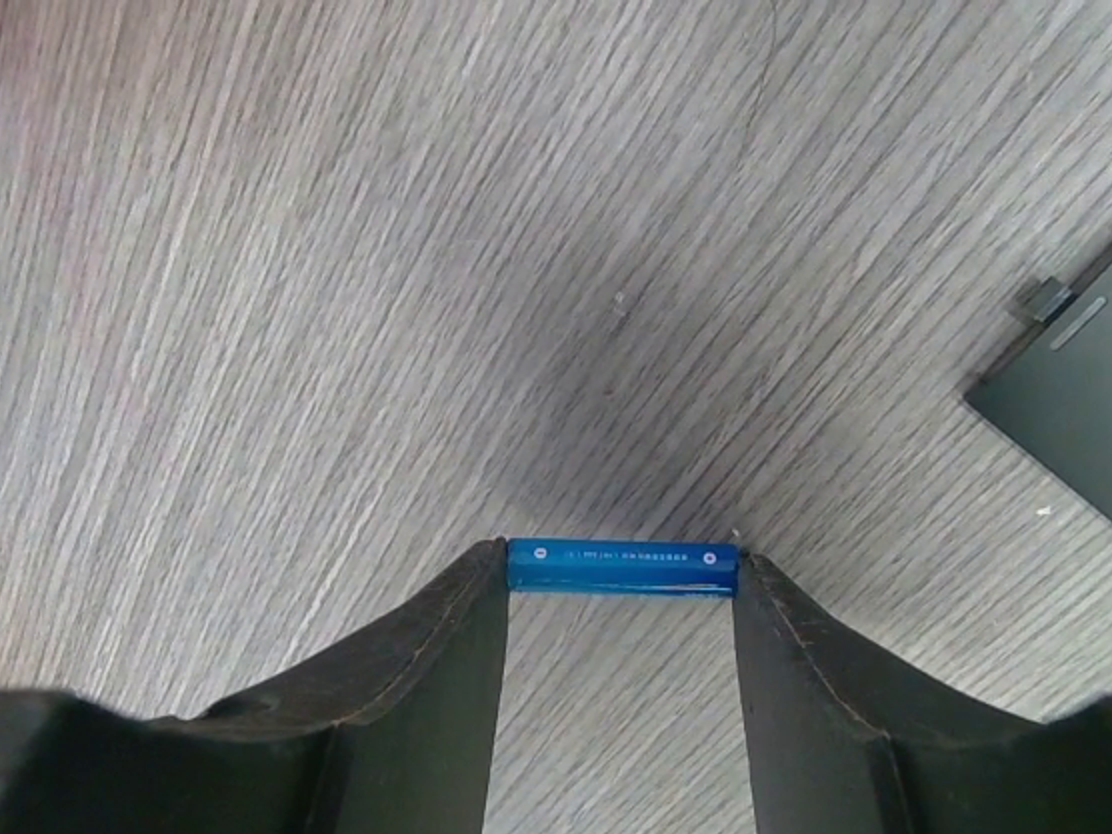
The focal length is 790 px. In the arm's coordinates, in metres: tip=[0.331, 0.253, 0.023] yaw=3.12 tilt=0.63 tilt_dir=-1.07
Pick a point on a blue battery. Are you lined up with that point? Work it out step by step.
Blue battery: at (543, 565)
Going straight down, the gripper lands at: (622, 573)
Gap right in the image ≈ -0.011 m
Gap up in the image ≈ 0.004 m
Image right, in the arm's axes = (cos(yaw), sin(yaw)) = (cos(3.12), sin(3.12)) = (-1.000, 0.022)
Image up, in the arm's axes = (-sin(yaw), cos(yaw)) = (-0.022, -1.000)
Move = gap right · image right + gap up · image up = -0.011 · (-1.000, 0.022) + 0.004 · (-0.022, -1.000) = (0.011, -0.004) m
Goal = tip + move = (0.331, 0.253) + (0.011, -0.004) = (0.342, 0.249) m
Distance to move = √(0.011² + (-0.004)²) = 0.012 m
Lined up (within 0.02 m)? 0.012 < 0.02, so yes
